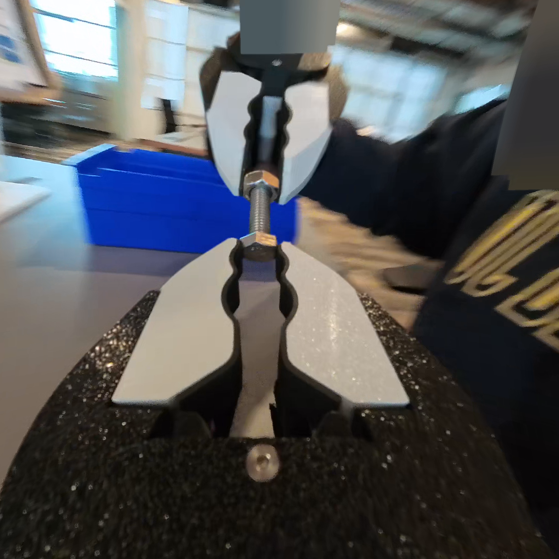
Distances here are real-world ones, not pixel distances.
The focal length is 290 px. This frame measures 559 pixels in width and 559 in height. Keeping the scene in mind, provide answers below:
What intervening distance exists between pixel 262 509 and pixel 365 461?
0.019m

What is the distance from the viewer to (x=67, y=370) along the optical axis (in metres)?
0.197

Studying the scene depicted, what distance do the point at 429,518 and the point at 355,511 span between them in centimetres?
1.1

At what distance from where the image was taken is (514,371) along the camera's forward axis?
19.4cm

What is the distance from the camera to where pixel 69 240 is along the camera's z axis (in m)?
0.356

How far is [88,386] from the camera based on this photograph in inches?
2.52

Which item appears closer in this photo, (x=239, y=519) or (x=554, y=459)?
(x=239, y=519)

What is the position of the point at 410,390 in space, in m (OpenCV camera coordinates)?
(0.030, 0.025, 0.070)

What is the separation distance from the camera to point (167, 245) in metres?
0.383

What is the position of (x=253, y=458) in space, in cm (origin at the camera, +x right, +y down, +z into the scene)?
(-0.5, 3.2, 5.3)

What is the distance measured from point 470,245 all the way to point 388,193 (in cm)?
12.4

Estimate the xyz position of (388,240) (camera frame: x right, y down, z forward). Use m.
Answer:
(1.206, -0.459, 3.267)

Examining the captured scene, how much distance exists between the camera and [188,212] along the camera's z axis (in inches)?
14.20

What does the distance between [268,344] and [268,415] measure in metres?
0.072

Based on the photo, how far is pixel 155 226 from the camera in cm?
36.3

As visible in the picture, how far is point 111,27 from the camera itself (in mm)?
4500

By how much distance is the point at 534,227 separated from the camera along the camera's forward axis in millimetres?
213

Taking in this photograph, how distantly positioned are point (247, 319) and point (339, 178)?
191 millimetres

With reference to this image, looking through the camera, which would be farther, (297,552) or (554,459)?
(554,459)

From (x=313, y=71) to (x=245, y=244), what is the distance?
0.141 metres
